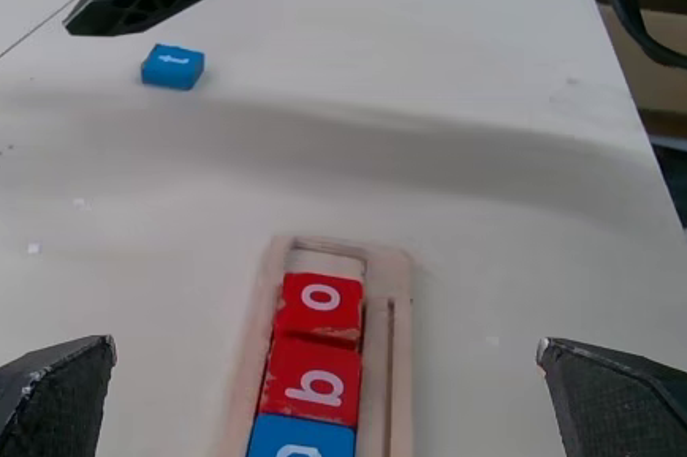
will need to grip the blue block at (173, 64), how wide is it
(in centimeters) Roughly 3.3 cm.
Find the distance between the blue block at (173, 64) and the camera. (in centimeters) Maybe 35.5 cm.
